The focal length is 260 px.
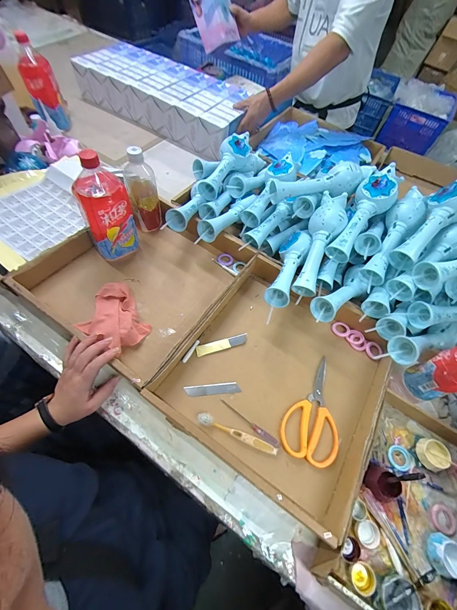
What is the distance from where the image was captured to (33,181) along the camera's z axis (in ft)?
2.007

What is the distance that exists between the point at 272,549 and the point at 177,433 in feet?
0.685

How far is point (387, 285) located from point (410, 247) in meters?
0.079

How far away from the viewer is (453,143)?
1.776 meters

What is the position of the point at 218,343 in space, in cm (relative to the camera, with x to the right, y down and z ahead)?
(-2.1, 7.7, 51.5)

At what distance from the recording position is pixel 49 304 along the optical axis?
1.706 ft

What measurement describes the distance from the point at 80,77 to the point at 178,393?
102.8cm

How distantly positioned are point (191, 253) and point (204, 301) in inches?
5.16

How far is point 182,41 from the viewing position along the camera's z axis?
110.9 centimetres

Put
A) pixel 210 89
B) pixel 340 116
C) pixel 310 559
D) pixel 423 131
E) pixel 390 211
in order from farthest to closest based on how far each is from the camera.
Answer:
pixel 423 131, pixel 340 116, pixel 210 89, pixel 390 211, pixel 310 559

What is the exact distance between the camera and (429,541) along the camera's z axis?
1.247 feet

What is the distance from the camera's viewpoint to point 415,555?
378 mm

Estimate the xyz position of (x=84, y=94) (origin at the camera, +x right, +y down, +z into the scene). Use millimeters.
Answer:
(-484, -709, 877)

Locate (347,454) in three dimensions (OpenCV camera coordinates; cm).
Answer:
(20.1, 25.2, 44.0)

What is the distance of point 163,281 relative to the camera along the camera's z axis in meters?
0.586

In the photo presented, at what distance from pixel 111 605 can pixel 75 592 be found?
3.7cm

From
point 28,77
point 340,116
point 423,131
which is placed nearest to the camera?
point 28,77

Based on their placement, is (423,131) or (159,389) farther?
(423,131)

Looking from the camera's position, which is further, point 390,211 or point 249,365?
point 390,211

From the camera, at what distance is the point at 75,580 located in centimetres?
21.6

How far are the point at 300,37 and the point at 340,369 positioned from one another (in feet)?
3.764

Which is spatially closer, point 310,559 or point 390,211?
point 310,559

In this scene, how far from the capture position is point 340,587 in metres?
0.321
